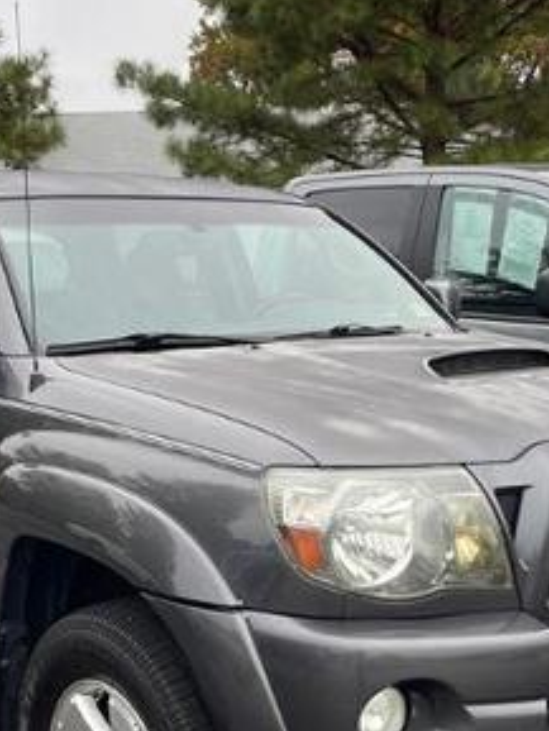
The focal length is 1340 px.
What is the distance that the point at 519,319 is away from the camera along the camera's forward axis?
222 inches

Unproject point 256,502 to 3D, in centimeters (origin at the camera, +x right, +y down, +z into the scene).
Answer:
(-3, 27, 262)

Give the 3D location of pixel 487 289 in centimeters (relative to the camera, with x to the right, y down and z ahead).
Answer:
(91, -32, 587)

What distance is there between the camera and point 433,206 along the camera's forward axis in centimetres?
621

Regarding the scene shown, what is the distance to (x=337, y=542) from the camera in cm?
257

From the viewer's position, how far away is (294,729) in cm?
250

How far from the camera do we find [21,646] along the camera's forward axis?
10.7 feet

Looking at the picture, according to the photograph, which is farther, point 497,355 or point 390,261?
point 390,261

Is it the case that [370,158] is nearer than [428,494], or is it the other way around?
[428,494]

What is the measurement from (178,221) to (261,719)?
197 cm

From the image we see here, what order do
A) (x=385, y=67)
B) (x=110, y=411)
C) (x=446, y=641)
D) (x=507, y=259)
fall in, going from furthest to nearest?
(x=385, y=67) > (x=507, y=259) > (x=110, y=411) > (x=446, y=641)

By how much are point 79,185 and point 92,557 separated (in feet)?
5.18

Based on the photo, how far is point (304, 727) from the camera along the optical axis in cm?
249

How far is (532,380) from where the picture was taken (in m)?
3.23

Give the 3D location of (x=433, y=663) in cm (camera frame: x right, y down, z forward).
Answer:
(30, 56, 251)

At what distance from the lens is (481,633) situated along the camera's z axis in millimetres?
2574

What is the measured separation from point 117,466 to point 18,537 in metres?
0.42

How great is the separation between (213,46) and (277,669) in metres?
17.8

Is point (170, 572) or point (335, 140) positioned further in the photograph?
point (335, 140)

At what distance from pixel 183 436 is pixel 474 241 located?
3.41 meters

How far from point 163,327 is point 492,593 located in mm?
1397

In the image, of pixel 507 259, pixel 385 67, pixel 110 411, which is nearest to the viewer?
pixel 110 411

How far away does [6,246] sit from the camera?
370cm
